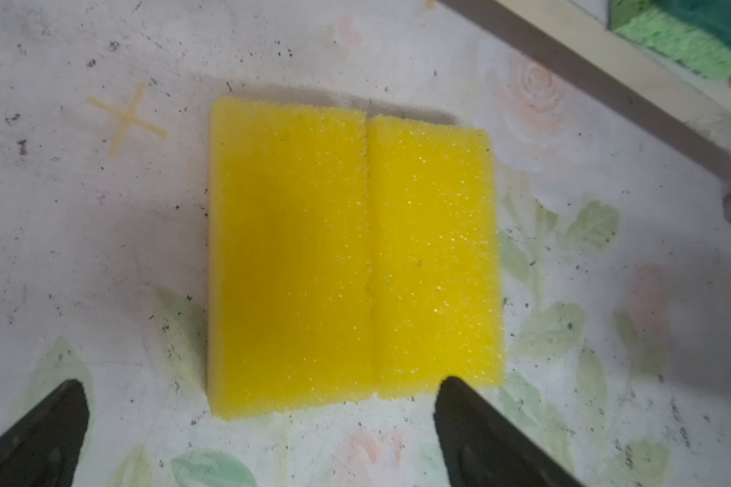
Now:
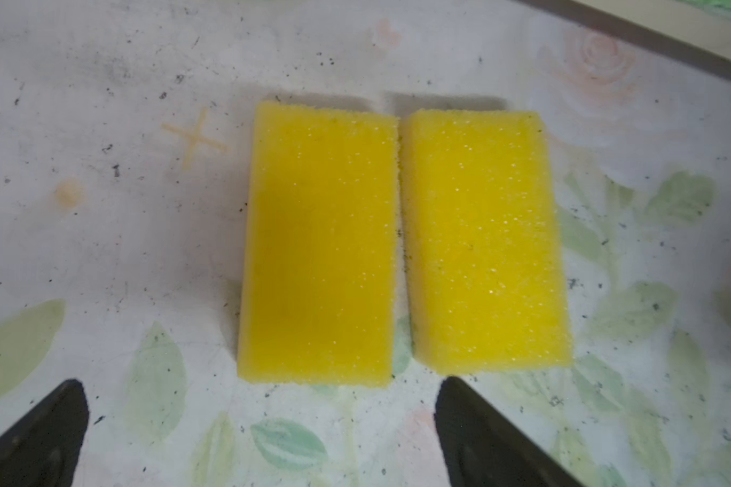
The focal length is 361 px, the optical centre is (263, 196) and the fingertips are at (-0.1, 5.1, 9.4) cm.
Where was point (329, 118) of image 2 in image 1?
[295, 115]
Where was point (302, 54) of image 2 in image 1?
[259, 40]
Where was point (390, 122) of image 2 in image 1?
[357, 118]
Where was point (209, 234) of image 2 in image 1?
[137, 233]
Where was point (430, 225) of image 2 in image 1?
[381, 238]
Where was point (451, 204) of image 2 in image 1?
[403, 217]
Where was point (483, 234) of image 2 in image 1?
[431, 250]
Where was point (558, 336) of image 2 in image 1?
[493, 356]
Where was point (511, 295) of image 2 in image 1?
[454, 314]
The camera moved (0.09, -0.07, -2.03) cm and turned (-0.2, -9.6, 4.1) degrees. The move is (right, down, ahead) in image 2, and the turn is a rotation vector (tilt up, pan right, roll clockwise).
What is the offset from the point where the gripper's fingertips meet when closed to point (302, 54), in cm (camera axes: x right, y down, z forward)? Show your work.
In image 1: (259, 40)
Lens distortion: small
Corrected for the turn = (259, 40) rotated by (0.2, 9.6, -4.1) degrees = (309, 35)
Shift in y = 35 - 54 = -19 px
Pixels from centre = 35 - 196 = -161 px
Depth = (focal length × move down - pixels from centre × move ahead) / shift = (361 × (-0.07) - (-161) × (-2.03)) / (-19) = (-25.27 - 326.83) / (-19) = -352.1 / (-19) = 18.5 cm
Right of the camera ≈ 2.0 cm
Down from the camera ≈ -6.8 cm
Offset = (right, down, depth) - fingertips = (2.0, -6.8, 18.5) - (-0.1, 5.1, 9.4) = (2.1, -11.9, 9.1) cm
If I closed now, would that point be between the fingertips? no
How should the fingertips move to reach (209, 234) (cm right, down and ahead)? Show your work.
In image 1: (137, 233)
Lens distortion: small
Corrected for the turn = (137, 233) rotated by (0.2, 9.6, -4.1) degrees = (204, 237)
Shift in x = 204 - 209 = -5 px, too small to triangulate
Depth ≈ 17.5 cm
Right of the camera ≈ -2.7 cm
Down from the camera ≈ 1.7 cm
Offset = (right, down, depth) - fingertips = (-2.7, 1.7, 17.5) - (-0.1, 5.1, 9.4) = (-2.6, -3.4, 8.1) cm
If I closed now, would that point be between the fingertips? no
